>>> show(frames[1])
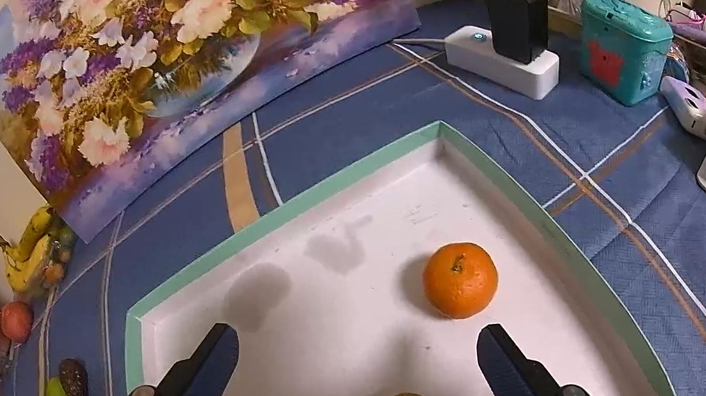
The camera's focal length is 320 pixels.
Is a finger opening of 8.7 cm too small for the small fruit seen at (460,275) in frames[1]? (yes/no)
no
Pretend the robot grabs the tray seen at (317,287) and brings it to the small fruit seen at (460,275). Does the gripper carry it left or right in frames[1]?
right
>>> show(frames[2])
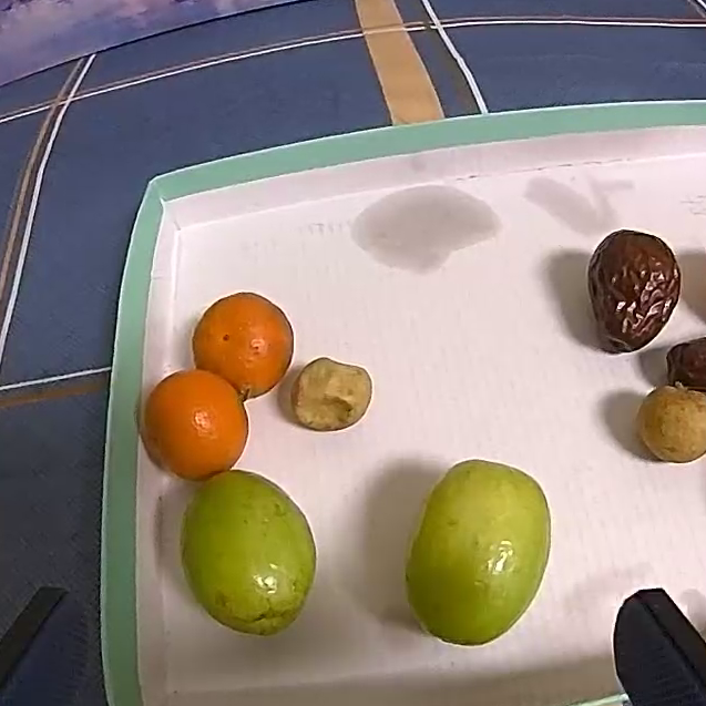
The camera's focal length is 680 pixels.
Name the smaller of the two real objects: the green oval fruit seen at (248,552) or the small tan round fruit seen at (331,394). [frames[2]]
the small tan round fruit
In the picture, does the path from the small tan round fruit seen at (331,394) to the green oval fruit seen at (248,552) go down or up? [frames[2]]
down
